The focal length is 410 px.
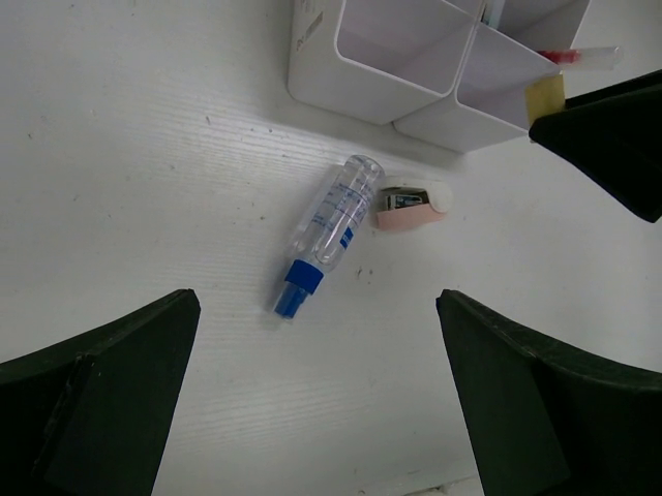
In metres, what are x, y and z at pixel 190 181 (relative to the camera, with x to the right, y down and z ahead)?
(-0.091, -0.046, 0.257)

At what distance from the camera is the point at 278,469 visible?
0.913 feet

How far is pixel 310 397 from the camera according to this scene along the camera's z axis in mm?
292

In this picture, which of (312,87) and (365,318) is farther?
(365,318)

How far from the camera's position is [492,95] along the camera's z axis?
35.3 centimetres

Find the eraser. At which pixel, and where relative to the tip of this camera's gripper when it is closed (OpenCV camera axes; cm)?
[545,95], offset (12.3, -10.4, 7.2)

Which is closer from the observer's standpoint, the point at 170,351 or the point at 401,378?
the point at 170,351

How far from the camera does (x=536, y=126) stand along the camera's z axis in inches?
9.09

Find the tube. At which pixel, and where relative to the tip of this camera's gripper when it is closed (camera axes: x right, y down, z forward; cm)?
(331, 221), offset (0.4, -3.8, 12.6)

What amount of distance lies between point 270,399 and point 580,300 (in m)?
0.384

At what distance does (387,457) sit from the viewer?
0.324 meters

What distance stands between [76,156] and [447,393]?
33.2cm

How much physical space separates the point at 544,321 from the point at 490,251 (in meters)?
0.112

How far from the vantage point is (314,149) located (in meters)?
0.302

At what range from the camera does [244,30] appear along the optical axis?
0.914 feet

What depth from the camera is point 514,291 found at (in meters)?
0.408

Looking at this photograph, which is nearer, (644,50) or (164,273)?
(164,273)

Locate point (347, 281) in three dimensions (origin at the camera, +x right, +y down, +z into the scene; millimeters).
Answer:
(10, 21, 311)

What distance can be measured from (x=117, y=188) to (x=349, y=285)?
17.0 centimetres
